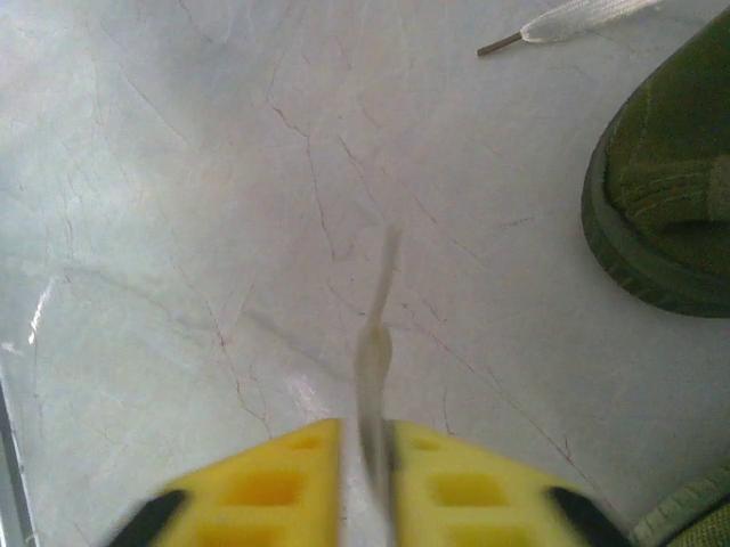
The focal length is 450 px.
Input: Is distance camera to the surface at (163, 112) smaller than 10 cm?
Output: no
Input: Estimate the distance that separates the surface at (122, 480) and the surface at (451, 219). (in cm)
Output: Close to 20.0 cm.
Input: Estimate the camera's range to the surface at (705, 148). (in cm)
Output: The depth is 10.4 cm.
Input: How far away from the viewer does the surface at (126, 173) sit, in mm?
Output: 253 mm or so.
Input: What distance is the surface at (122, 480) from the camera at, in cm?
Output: Depth: 21.8 cm.
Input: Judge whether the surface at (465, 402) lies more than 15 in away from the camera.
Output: no
